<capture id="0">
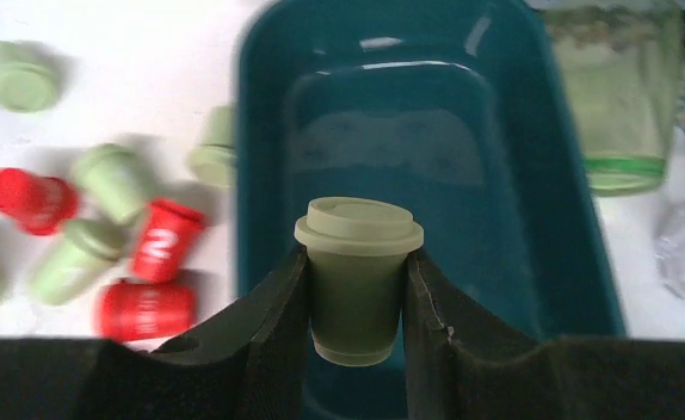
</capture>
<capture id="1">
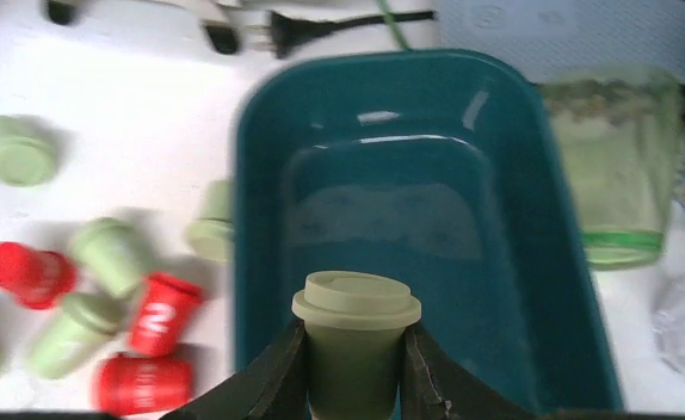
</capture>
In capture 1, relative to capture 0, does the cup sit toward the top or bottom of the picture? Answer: bottom
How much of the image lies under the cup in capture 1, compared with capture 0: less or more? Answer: less
